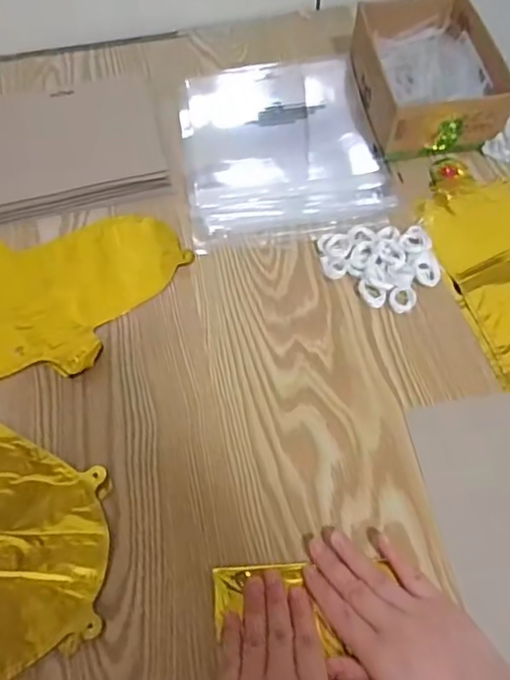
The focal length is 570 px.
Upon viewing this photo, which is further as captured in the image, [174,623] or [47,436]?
[47,436]

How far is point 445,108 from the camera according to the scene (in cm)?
57.7

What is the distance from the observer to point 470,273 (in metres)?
0.54

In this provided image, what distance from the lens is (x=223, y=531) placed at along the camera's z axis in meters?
0.43

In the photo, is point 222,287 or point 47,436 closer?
point 47,436

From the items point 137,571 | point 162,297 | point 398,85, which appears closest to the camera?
point 137,571

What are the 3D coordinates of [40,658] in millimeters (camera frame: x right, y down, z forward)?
(-147, 218, 385)

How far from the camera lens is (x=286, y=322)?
0.52 metres

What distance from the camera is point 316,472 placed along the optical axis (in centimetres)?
45.3

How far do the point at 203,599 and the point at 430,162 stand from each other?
48.7 cm

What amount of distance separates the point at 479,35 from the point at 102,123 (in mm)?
426

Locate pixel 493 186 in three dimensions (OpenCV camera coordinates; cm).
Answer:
(24.4, -15.8, 59.0)

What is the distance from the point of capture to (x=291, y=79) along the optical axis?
26.72 inches

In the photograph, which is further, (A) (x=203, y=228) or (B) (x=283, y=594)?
(A) (x=203, y=228)

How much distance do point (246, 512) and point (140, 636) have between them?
0.11m

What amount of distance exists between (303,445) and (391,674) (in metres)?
0.17

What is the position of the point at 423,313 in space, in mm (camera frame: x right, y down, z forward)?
(153, -24, 523)

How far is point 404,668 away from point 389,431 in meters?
0.17

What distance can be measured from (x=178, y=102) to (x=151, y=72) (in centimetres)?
7.7

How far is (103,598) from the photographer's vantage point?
40.4 cm

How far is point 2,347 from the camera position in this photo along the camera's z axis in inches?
19.94

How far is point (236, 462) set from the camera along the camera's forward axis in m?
0.46

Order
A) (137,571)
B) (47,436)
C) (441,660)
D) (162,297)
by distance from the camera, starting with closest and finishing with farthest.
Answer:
(441,660) → (137,571) → (47,436) → (162,297)
